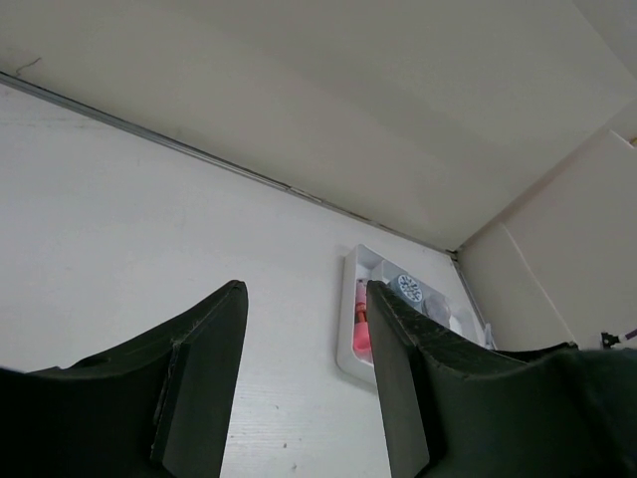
Measured in 3D, the distance from the point at column 236, row 313 to the point at column 556, row 14 is 79.6 centimeters.
Comparing the point at column 236, row 313 with the point at column 138, row 191, the object at greater depth is the point at column 138, row 191.
The scene depth at the point at column 556, row 14 is 65.6 centimeters.
